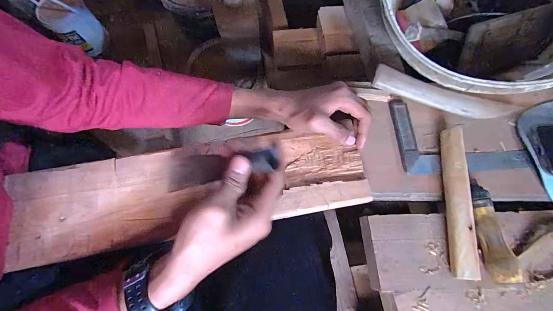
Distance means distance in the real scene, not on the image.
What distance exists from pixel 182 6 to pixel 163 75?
0.687 metres

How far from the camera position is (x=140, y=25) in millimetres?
1299

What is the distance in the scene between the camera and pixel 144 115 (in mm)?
330

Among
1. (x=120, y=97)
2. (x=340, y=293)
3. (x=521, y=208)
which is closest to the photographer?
(x=120, y=97)

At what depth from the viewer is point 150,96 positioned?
32.2 cm

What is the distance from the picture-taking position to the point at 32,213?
12.46 inches

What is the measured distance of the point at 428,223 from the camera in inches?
13.94

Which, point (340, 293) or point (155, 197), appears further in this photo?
point (340, 293)

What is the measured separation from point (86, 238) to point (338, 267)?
437mm

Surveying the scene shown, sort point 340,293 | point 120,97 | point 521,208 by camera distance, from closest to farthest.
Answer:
point 120,97 → point 521,208 → point 340,293

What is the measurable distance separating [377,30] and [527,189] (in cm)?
36.1

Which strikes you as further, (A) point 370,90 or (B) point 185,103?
(A) point 370,90

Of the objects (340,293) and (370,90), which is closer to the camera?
(370,90)

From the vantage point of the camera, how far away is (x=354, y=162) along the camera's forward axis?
355 mm

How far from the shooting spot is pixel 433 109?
406 millimetres

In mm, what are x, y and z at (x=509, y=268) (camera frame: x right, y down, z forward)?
(277, 134, 307)

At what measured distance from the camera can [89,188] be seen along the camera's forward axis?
0.331m

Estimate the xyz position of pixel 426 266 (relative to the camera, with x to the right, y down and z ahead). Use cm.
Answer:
(19.4, 14.4, 33.5)

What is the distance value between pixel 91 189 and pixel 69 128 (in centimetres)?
7.9

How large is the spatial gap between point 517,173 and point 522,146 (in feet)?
0.144

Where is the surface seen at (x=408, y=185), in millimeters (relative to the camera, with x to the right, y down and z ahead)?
(189, 42, 371)

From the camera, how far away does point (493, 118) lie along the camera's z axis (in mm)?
406

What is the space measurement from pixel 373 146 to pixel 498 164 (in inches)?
7.55
